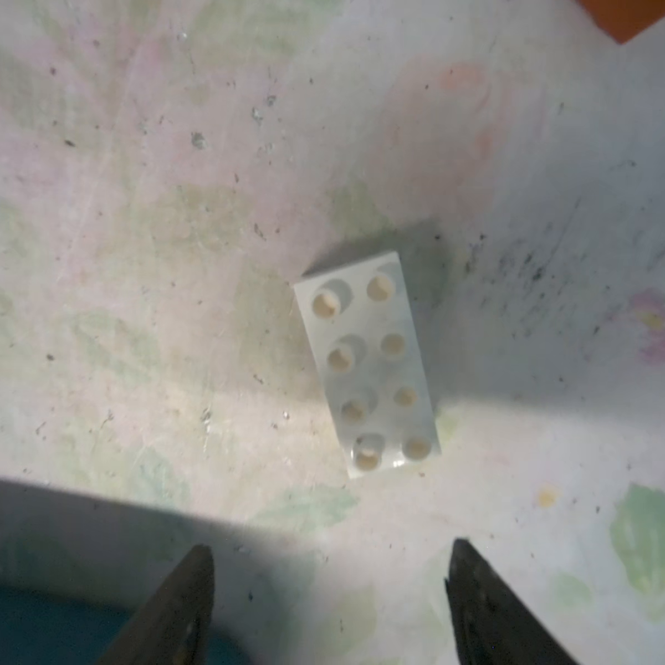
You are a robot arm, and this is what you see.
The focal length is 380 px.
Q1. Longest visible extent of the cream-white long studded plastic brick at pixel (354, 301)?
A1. 62 mm.

